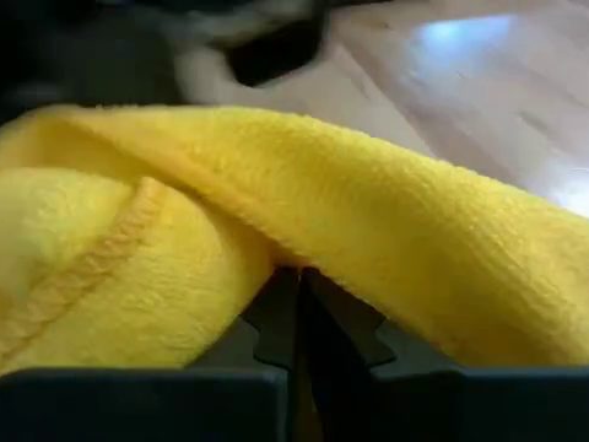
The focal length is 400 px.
The cloth seen at [395, 210]: more than 2 inches from the lens or not? Answer: yes
Find the depth of the point at [131, 259]. Use inches. Answer: roughly 3.2 inches
How far do you reckon the point at [275, 366] is from the cloth seen at [395, 210]? Use inches. Answer: roughly 1.7 inches
Using depth, how far is the point at [47, 382] from the point at [360, 285]? Use inches. Answer: roughly 2.5 inches
Check whether the distance from the camera to the point at [39, 109] exceeds 2 inches. Answer: yes
What's the distance from my viewpoint to the point at [47, 382]? Use inches. Answer: roughly 1.3 inches
What is the depth value of the point at [360, 285]? Use inches. Answer: roughly 3.4 inches
Please report the distance between the lens and the point at [275, 366]. Use inches. Answer: roughly 2.3 inches
